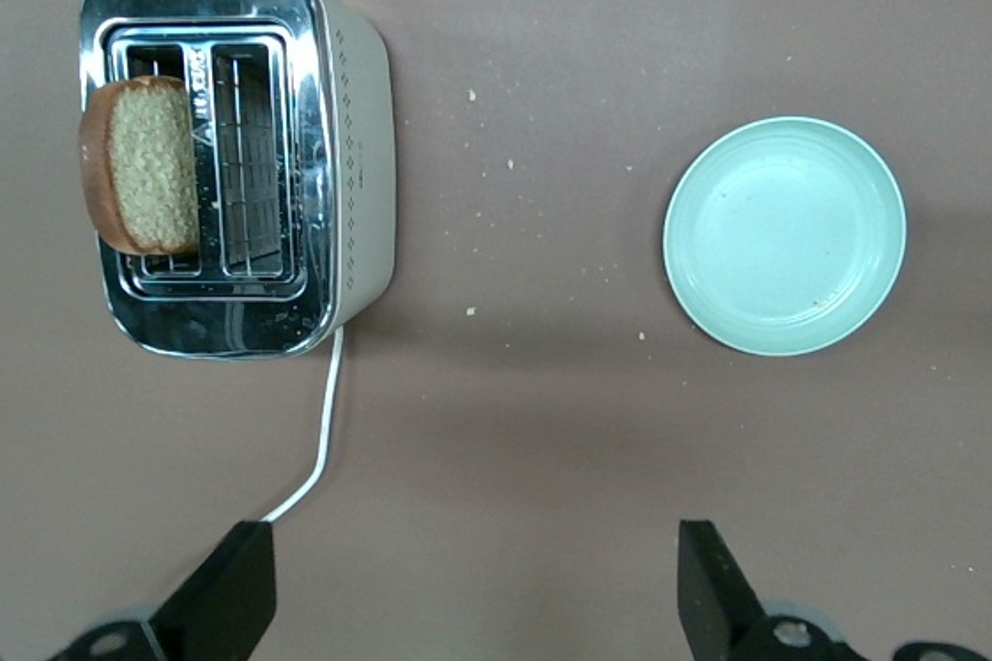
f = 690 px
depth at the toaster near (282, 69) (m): 0.40
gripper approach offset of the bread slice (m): 0.23
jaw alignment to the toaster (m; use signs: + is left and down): (+0.13, -0.16)
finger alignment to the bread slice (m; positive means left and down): (+0.21, -0.12)
